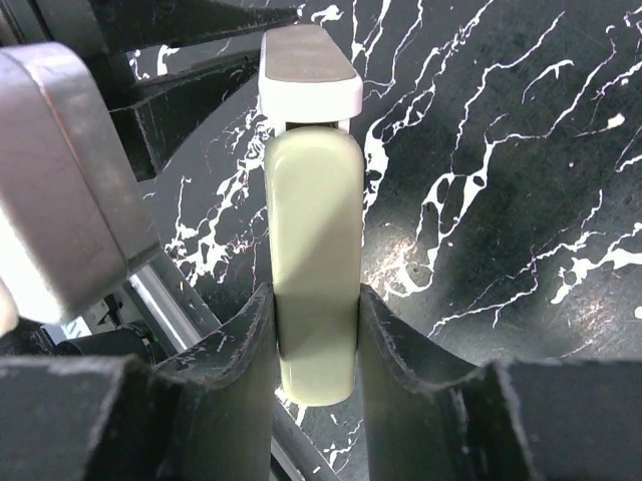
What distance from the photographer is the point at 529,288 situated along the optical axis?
7.95 inches

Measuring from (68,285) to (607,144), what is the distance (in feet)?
0.726

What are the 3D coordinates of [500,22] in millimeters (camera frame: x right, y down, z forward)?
(94, -119, 208)

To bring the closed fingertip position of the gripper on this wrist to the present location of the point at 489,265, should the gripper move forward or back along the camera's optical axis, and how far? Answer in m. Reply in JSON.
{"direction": "forward", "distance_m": 0.062}

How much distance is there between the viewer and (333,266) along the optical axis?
0.405 ft

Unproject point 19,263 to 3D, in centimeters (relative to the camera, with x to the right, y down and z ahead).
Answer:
(-4.5, 0.3, 5.7)

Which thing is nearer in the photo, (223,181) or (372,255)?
(372,255)

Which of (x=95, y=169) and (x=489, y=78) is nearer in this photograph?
(x=95, y=169)

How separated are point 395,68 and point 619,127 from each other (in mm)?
122

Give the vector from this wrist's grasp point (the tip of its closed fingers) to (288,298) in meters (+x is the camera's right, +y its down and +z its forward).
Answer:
(-0.010, -0.002, -0.021)

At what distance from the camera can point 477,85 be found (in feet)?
0.702

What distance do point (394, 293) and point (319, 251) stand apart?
127mm

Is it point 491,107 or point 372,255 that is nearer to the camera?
point 491,107

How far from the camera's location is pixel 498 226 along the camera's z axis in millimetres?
209

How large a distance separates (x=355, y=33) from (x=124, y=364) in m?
0.261

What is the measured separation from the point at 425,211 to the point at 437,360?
16.1cm

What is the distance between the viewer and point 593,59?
188mm

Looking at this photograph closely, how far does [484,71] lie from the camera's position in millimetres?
212

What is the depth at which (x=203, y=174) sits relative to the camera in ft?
1.041

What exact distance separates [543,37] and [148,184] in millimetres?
314

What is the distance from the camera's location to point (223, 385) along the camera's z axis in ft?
0.210

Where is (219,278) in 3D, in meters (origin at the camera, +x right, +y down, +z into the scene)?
(-0.083, 0.026, 0.309)

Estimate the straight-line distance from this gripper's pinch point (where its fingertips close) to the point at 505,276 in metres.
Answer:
0.114

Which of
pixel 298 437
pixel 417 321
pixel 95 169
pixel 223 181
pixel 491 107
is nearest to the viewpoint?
pixel 95 169

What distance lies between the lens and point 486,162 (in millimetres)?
212

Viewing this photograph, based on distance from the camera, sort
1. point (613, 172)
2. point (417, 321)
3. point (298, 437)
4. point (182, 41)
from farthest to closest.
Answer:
point (298, 437)
point (417, 321)
point (613, 172)
point (182, 41)

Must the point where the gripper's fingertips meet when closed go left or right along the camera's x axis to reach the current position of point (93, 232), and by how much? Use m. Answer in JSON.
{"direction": "left", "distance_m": 0.036}
